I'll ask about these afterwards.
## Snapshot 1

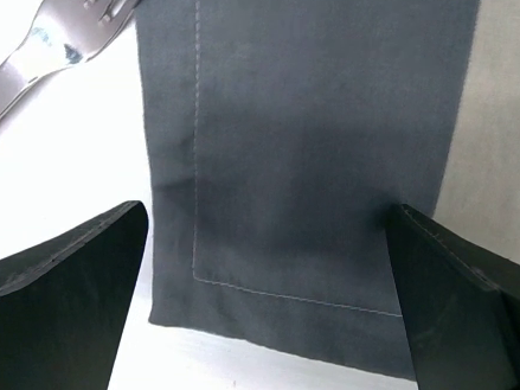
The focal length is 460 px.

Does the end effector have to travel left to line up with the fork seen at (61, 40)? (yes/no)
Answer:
Yes
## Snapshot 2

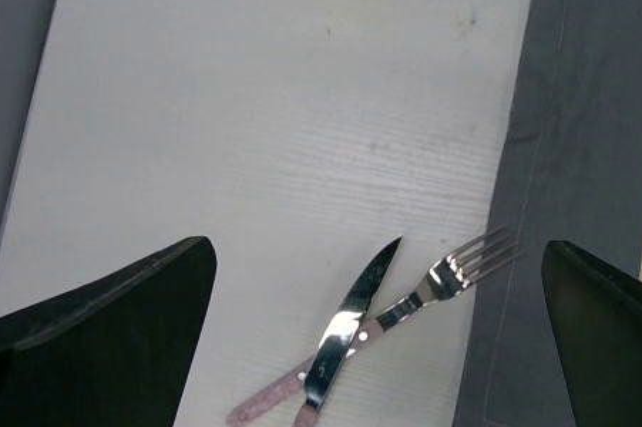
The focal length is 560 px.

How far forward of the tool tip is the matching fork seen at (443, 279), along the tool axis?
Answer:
4 inches
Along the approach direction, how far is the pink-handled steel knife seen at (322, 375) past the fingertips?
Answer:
2 inches
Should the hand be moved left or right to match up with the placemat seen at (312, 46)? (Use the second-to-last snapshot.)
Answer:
Right
